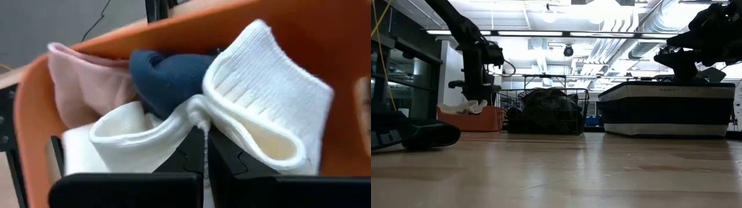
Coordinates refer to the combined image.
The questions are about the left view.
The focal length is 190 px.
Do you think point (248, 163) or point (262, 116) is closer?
point (248, 163)

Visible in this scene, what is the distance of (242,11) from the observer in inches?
3.98

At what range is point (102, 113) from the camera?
13.4 centimetres

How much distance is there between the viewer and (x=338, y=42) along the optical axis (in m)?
0.105

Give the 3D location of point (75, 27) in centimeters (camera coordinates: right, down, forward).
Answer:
(-71.2, -50.1, 118.2)

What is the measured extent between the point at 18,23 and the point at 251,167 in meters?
1.760

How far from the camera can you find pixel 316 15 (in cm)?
10.1

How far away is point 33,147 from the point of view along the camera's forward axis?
0.121 metres

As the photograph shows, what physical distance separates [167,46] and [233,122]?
0.204ft

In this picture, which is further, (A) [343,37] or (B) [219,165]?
(A) [343,37]

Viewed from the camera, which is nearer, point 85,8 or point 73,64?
point 73,64

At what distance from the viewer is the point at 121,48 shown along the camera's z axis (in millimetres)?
115

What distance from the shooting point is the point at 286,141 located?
9.2cm

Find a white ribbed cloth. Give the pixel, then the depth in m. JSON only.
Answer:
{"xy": [255, 92], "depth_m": 0.101}

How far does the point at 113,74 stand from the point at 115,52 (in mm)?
14

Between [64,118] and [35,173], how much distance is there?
0.129 ft

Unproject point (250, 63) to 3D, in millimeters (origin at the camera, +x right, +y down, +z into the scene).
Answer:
(34, -23, 101)

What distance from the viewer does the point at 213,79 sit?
3.89 inches

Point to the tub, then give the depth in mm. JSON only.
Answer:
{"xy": [289, 28], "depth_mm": 112}
